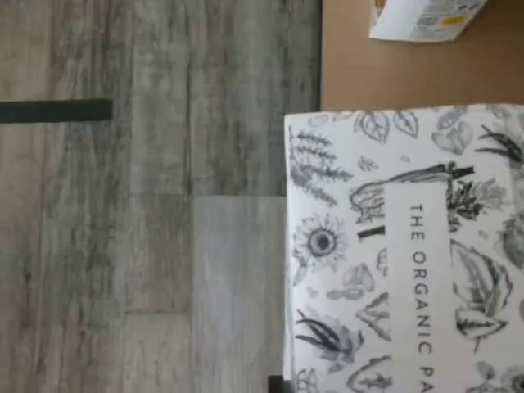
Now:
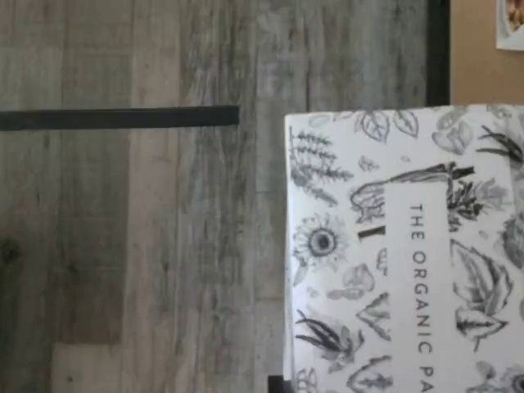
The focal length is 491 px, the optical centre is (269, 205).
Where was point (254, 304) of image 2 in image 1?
[124, 318]
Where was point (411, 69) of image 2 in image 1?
[298, 63]
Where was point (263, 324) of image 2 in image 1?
[134, 340]
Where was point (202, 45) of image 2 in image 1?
[74, 33]
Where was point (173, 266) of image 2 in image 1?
[35, 276]
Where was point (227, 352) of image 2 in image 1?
[93, 371]
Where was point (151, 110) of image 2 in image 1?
[17, 103]
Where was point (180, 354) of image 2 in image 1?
[42, 374]
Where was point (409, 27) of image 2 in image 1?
[297, 18]
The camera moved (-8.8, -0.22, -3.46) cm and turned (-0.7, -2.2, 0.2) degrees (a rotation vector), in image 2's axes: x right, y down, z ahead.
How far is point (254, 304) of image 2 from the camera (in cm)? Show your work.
Same point in image 1: (124, 318)
Lens distortion: small
Corrected for the turn = (124, 318) rotated by (0.7, 2.2, -0.2) degrees = (145, 311)
Shift in x = 145 - 254 = -109 px
Pixels from centre = 145 - 269 = -124 px
Depth = (focal length * move right - pixels from centre * move ahead) / shift = (491 * (-8.8) - (-124) * (-3.46)) / (-109) = (-4320.8 - 429.04) / (-109) = -4749.84 / (-109) = 43.6 cm
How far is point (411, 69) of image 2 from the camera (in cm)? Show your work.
Same point in image 1: (298, 63)
Lens distortion: small
Corrected for the turn = (298, 63) rotated by (0.7, 2.2, -0.2) degrees = (317, 56)
Shift in x = 317 - 411 = -94 px
Pixels from centre = 317 - 269 = 48 px
Depth = (focal length * move right - pixels from centre * move ahead) / shift = (491 * (-8.8) - 48 * (-3.46)) / (-94) = (-4320.8 - (-166.08)) / (-94) = -4154.72 / (-94) = 44.2 cm
